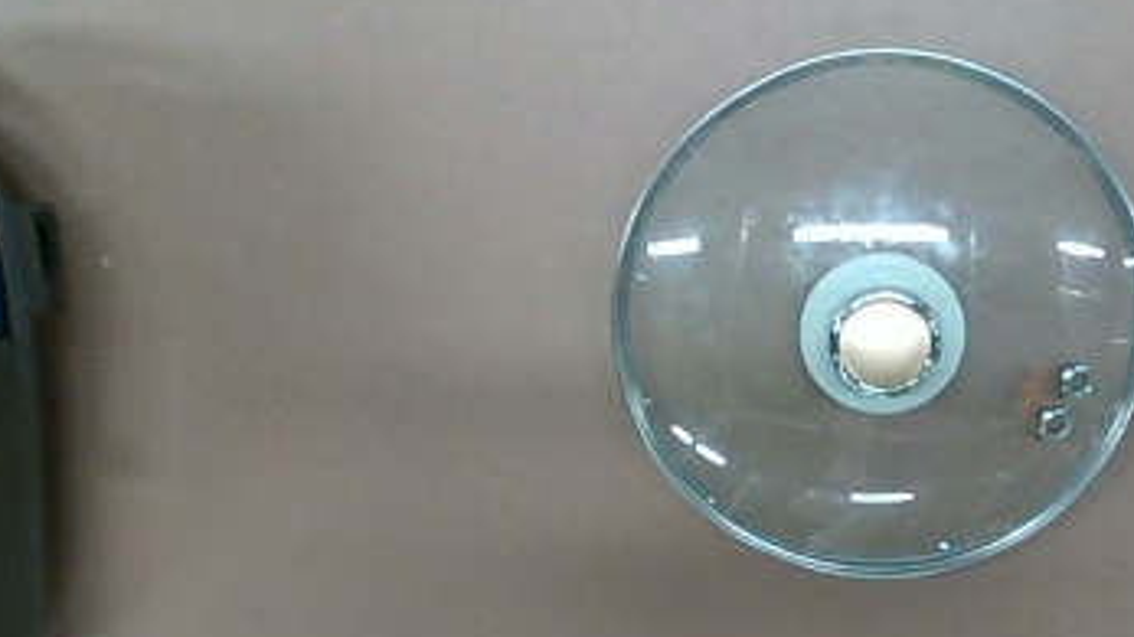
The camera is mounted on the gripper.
the lid width across: 24 cm
the lid depth value: 54 cm
